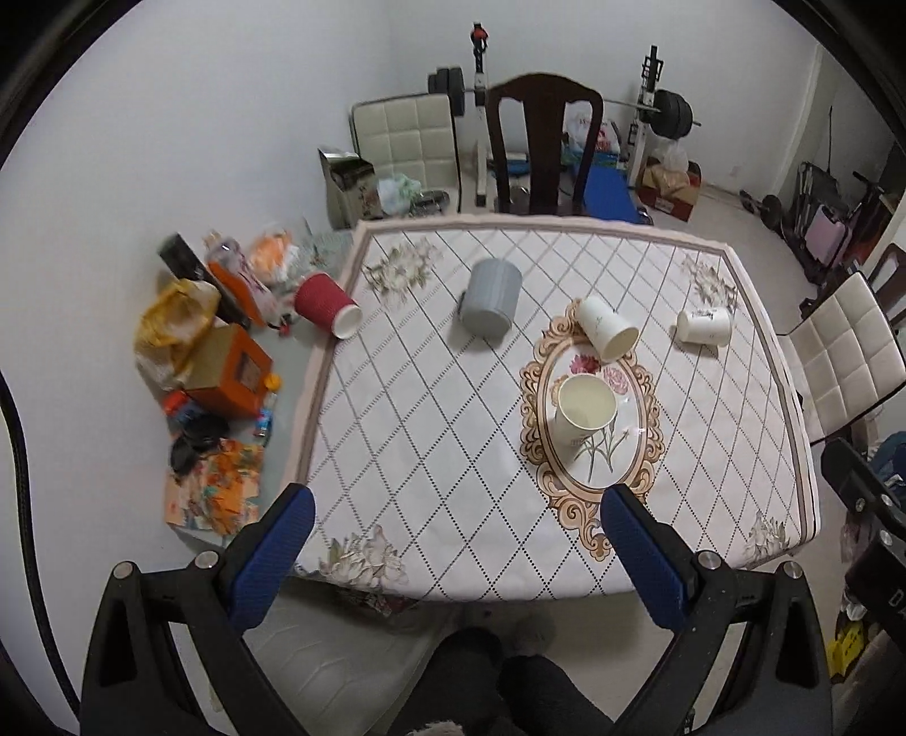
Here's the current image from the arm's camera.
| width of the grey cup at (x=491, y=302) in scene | 8.0 cm. |
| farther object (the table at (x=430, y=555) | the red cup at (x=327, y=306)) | The red cup. |
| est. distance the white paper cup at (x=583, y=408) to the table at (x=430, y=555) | 26.3 cm. |
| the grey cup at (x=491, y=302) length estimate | 13.0 cm. |
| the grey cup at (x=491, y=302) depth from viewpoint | 47.9 cm. |
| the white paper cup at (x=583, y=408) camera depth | 39.4 cm. |
